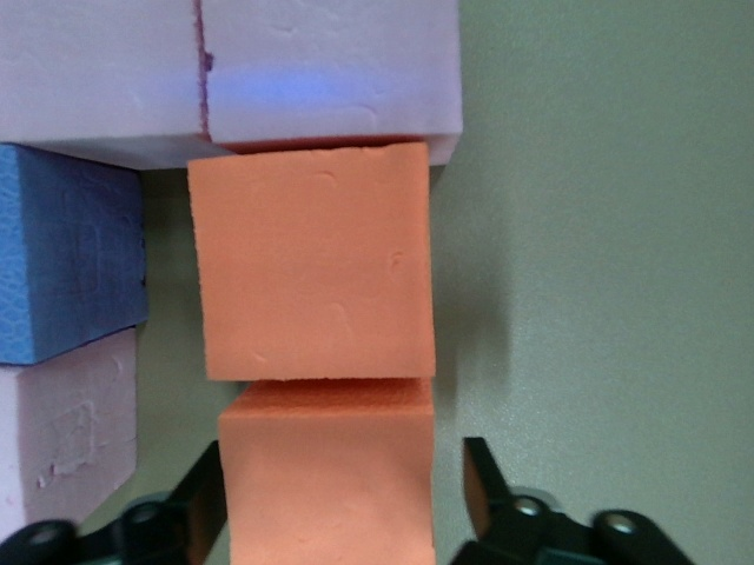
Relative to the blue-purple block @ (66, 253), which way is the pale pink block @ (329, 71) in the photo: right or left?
right

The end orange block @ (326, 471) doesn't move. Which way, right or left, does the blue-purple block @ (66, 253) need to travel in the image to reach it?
right

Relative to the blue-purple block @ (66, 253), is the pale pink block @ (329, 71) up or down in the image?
up

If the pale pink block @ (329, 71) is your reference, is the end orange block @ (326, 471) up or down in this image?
down

